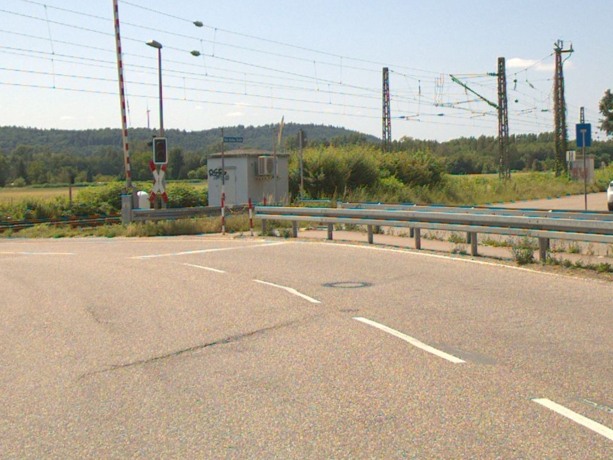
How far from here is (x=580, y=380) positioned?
799 centimetres

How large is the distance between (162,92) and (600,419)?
27.9 meters

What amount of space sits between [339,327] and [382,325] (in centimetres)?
44

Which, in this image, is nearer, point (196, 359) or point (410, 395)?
point (410, 395)

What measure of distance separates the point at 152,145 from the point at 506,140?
1690 inches

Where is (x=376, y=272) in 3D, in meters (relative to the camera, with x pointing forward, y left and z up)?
(16.54, -1.10, -0.64)

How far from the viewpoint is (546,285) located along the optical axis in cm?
1450

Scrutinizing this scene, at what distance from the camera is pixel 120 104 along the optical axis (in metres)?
32.3

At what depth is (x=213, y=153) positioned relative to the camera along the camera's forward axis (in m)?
37.1

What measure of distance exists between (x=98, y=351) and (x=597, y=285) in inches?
285

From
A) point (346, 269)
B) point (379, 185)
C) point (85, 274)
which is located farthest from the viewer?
point (379, 185)

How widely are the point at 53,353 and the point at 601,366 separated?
477cm

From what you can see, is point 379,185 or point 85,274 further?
point 379,185

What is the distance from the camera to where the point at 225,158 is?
36.8 meters

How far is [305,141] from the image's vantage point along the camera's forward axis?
1392 inches

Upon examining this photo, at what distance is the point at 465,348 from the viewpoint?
30.8ft

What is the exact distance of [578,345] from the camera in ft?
32.2

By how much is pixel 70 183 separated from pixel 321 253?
125ft

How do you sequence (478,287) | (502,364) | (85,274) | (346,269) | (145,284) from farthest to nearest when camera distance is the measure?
(85,274)
(346,269)
(145,284)
(478,287)
(502,364)

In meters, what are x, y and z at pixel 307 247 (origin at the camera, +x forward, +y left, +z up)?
(22.43, -0.03, -0.35)

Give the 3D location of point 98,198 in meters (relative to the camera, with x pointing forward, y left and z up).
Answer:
(59.12, 11.52, 1.70)

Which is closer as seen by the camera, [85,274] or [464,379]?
[464,379]

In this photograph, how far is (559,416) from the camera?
6.75 metres
